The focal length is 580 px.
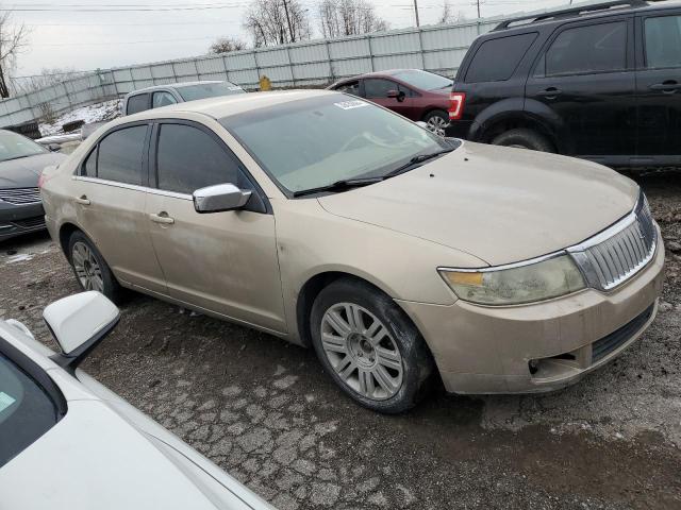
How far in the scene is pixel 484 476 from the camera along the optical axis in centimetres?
247

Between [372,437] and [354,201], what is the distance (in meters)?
1.19

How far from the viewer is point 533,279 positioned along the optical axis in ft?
7.96

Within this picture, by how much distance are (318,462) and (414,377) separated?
0.61 meters

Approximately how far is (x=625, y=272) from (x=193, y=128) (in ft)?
8.69

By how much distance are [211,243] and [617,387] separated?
2352 millimetres

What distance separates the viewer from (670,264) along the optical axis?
163 inches

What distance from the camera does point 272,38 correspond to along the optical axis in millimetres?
59812

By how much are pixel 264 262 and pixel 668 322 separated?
7.84 feet

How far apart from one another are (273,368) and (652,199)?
160 inches

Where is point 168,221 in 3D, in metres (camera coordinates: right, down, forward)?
(-1.10, -0.21, 3.70)

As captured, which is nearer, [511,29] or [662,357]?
[662,357]

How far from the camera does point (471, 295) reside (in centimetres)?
244

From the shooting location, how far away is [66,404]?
5.72 ft

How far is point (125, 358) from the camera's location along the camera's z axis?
13.6ft

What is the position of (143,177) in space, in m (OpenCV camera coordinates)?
(-1.37, -0.54, 4.01)

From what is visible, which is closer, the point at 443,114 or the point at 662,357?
the point at 662,357

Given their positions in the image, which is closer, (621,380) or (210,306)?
(621,380)

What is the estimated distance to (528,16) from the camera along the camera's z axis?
5.95 m

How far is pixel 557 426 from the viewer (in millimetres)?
2711

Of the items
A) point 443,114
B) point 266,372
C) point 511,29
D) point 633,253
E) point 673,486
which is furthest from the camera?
point 443,114

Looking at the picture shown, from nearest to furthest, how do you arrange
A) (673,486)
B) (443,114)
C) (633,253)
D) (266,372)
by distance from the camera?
(673,486) → (633,253) → (266,372) → (443,114)

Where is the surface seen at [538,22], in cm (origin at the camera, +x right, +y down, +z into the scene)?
(201, -236, 586)
